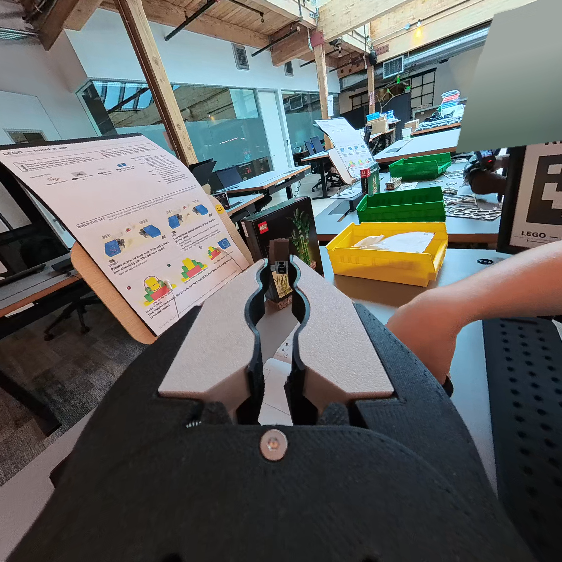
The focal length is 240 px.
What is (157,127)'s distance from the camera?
13.044ft

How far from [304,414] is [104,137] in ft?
2.344

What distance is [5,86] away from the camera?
2.922 meters

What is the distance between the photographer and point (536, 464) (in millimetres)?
272

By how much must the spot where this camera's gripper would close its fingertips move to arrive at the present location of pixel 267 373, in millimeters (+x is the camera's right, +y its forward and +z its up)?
(-26, 328, -202)

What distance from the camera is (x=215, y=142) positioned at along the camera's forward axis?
16.136 ft

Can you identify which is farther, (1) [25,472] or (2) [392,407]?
(1) [25,472]

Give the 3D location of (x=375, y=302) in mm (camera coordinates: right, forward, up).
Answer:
(244, 609, -56)

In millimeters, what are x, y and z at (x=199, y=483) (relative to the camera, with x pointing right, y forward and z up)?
(-15, 45, -39)

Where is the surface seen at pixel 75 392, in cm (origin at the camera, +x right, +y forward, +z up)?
(-139.3, 159.6, -75.4)

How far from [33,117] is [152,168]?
14.332 ft

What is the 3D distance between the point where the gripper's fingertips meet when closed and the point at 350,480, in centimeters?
12.1

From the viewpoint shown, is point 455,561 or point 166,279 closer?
point 455,561

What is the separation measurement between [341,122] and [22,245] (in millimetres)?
2966

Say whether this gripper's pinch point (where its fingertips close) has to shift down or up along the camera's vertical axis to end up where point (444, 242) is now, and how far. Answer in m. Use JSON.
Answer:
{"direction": "up", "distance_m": 0.097}

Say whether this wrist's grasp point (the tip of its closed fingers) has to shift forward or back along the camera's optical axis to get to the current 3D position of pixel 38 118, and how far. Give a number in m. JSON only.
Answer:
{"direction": "forward", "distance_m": 2.996}

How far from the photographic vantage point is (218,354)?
2.96 inches

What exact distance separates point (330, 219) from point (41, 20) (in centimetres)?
469.0

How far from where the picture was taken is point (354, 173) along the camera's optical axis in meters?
1.412

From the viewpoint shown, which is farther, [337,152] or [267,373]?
[337,152]

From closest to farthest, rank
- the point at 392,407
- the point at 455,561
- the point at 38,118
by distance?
the point at 455,561
the point at 392,407
the point at 38,118

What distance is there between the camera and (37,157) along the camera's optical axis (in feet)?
1.405

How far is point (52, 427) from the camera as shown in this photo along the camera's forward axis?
135.8 cm

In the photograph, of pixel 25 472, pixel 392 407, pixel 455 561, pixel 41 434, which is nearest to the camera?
pixel 455 561

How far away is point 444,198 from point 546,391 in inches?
38.78

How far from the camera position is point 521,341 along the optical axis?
40.5 centimetres

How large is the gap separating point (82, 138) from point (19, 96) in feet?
14.076
